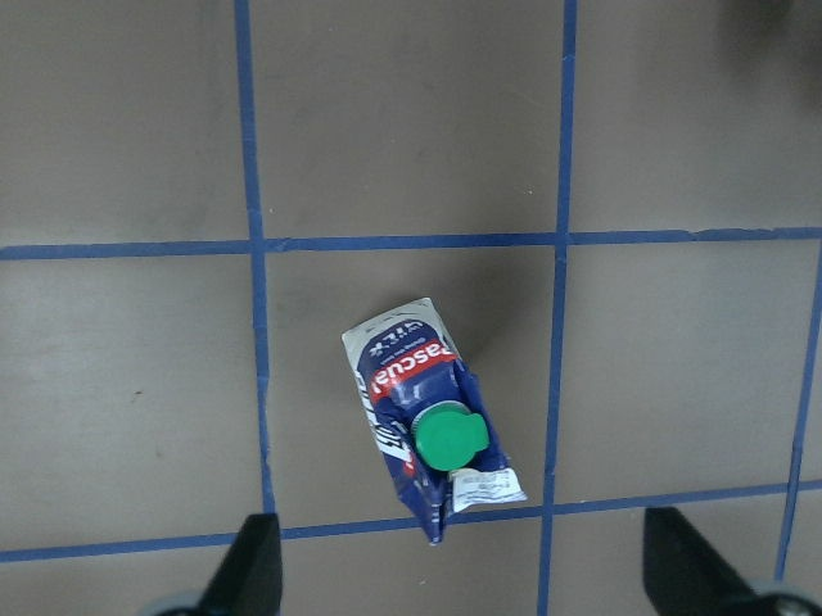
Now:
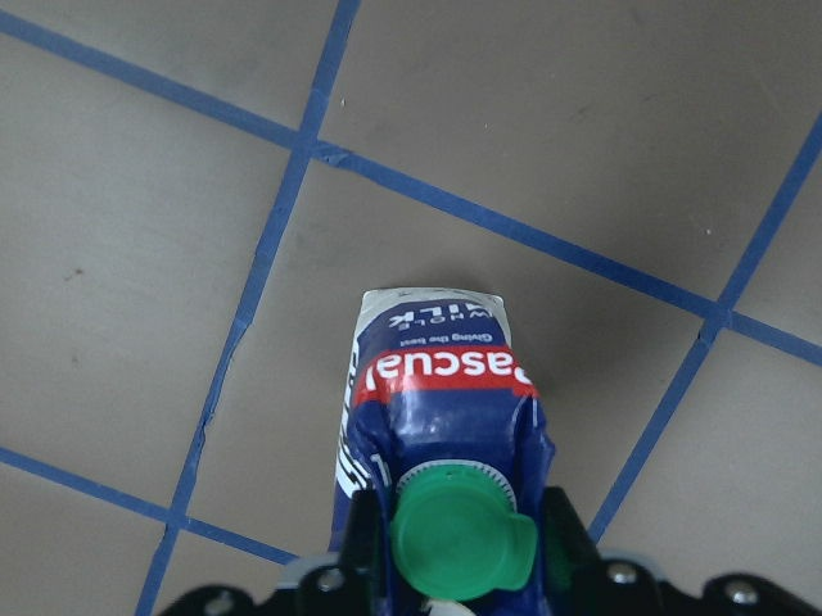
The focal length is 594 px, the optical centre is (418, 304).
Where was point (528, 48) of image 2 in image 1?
[371, 130]
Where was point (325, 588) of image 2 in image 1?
on the gripper
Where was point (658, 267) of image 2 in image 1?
[510, 226]
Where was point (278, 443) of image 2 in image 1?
[321, 448]
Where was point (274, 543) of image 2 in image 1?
[347, 520]
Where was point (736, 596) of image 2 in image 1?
on the gripper
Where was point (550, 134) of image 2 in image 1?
[407, 175]
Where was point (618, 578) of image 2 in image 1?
on the gripper
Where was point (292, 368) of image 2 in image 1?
[309, 394]
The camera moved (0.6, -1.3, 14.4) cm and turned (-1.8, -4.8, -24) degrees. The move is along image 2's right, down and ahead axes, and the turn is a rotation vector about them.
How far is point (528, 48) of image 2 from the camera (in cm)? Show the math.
Match in image 1: (371, 130)
Lens distortion: small
With the camera's turn undone = (371, 130) rotated by (1.8, 4.8, 24) degrees = (499, 116)
Parallax in y = 116 - 48 = 68 px
Pixels from centre = 116 - 304 = -188 px
Depth = (focal length × move down - pixels from centre × move ahead) / parallax = (594 × (-1.3) - (-188) × 14.4) / 68 = (-772.2 - (-2707.2)) / 68 = 1935 / 68 = 28.5 cm
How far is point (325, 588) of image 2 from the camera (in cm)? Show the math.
Match in image 1: it moves with the camera, so can't triangulate
Estimated depth ≈ 10.8 cm
